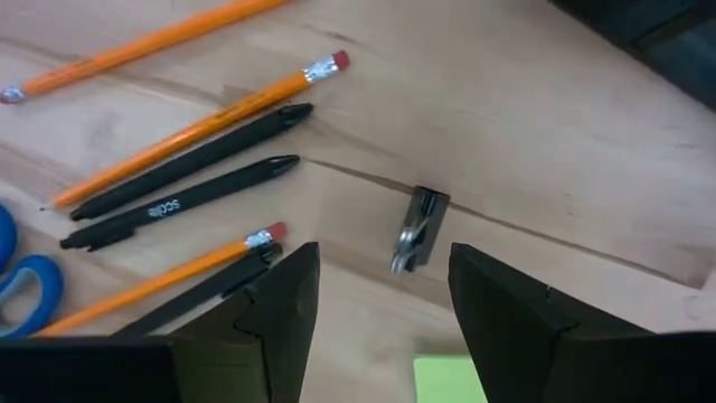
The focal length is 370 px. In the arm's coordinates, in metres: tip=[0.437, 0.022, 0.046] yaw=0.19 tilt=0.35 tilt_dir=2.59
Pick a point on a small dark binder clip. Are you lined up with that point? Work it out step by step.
Small dark binder clip: pixel (416, 228)
Going straight down, the gripper lands at: (410, 230)
Offset right in the image: about 0.003 m
Offset up in the image: about 0.000 m
Image right, in the arm's axes = (cos(yaw), sin(yaw)) = (cos(0.19), sin(0.19)) = (0.982, 0.189)
Image up, in the arm's axes = (-sin(yaw), cos(yaw)) = (-0.189, 0.982)
Move = offset right * image right + offset up * image up = 0.003 * (0.982, 0.189) + 0.000 * (-0.189, 0.982) = (0.003, 0.001) m
Target = tip + move = (0.437, 0.022) + (0.003, 0.001) = (0.440, 0.023) m
Length of the move = sqrt(0.003^2 + 0.001^2) = 0.003 m
Lined up (within 0.02 m)? 0.003 < 0.02, so yes
